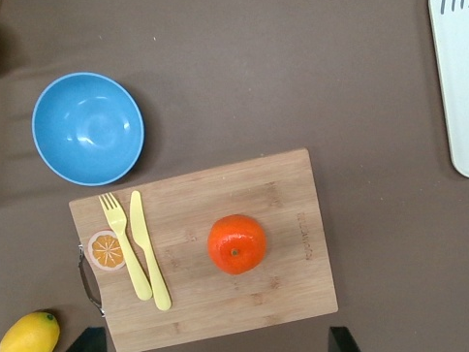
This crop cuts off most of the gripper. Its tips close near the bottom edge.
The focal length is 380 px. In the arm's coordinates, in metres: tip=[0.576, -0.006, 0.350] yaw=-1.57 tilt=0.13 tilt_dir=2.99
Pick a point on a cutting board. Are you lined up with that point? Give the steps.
Cutting board: at (290, 288)
Where the gripper would land: (239, 185)
Offset right in the picture ≈ 0.069 m
Offset up in the picture ≈ -0.147 m
Picture right, in the arm's axes = (cos(yaw), sin(yaw)) = (cos(-1.57), sin(-1.57)) = (0.001, -1.000)
Picture up, in the arm's axes = (-sin(yaw), cos(yaw)) = (1.000, 0.001)
Move = offset right * picture right + offset up * picture up = 0.069 * (0.001, -1.000) + (-0.147) * (1.000, 0.001) = (-0.147, -0.069) m
Goal = tip + move = (0.576, -0.006) + (-0.147, -0.069) = (0.429, -0.075) m
Distance to move = sqrt((-0.147)^2 + (-0.069)^2) = 0.162 m
Lined up (within 0.02 m)? 0.162 >= 0.02, so no
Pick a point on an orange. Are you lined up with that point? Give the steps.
Orange: at (235, 241)
Where the gripper would land: (239, 185)
Offset right in the picture ≈ -0.003 m
Offset up in the picture ≈ -0.058 m
Picture right, in the arm's axes = (cos(yaw), sin(yaw)) = (cos(-1.57), sin(-1.57)) = (0.001, -1.000)
Picture up, in the arm's axes = (-sin(yaw), cos(yaw)) = (1.000, 0.001)
Move = offset right * picture right + offset up * picture up = -0.003 * (0.001, -1.000) + (-0.058) * (1.000, 0.001) = (-0.058, 0.003) m
Goal = tip + move = (0.576, -0.006) + (-0.058, 0.003) = (0.518, -0.003) m
Distance to move = sqrt((-0.058)^2 + 0.003^2) = 0.058 m
Lined up (within 0.02 m)? 0.058 >= 0.02, so no
